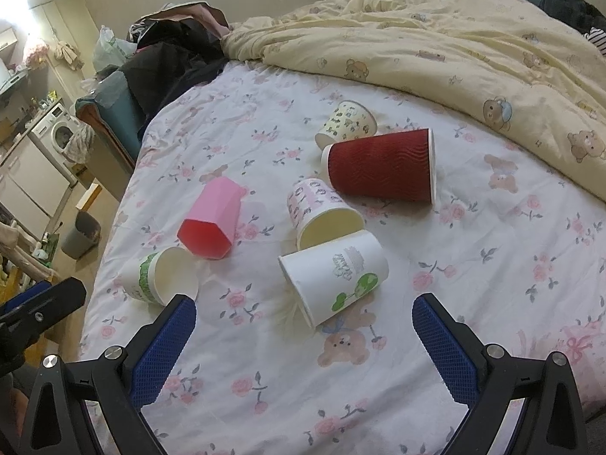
Q1. Give your best guess for how wide the flower-print cup at (330, 275) is. A rough figure will do. Don't use digits.
A1. Six centimetres.

Q2. Roughly how far is the white cup at (160, 275) from the dark red ribbed cup at (394, 165) in the actual scene? A rough figure will do. Don't use digits.
A2. Twenty-seven centimetres.

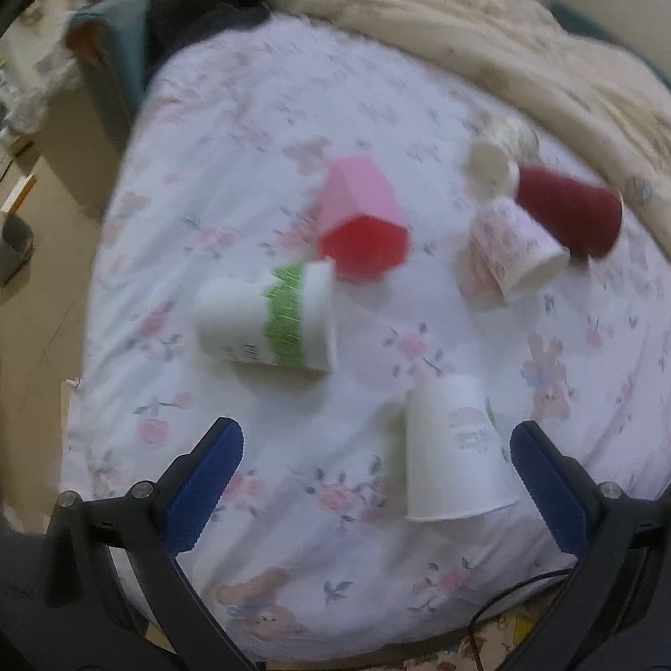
Q3. Roughly how far is the cream quilt at (584, 110) from the floral bedsheet at (309, 562) in the actual scene? A rough figure will do. Don't use digits.
A3. Sixty-four centimetres.

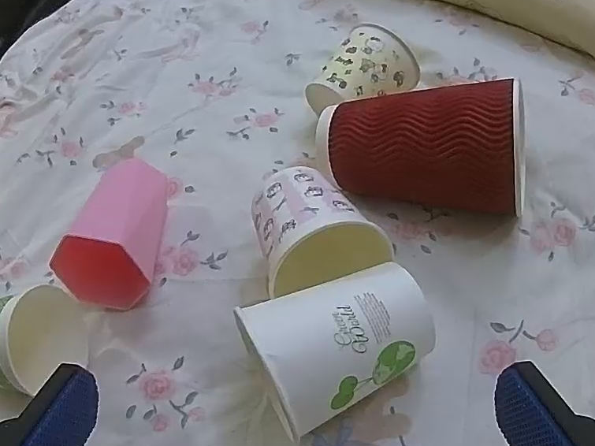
Q4. Roughly how far is the flower-print cup at (339, 340) from the dark red ribbed cup at (448, 144) in the actual scene? A rough figure will do. Don't use digits.
A4. Thirteen centimetres.

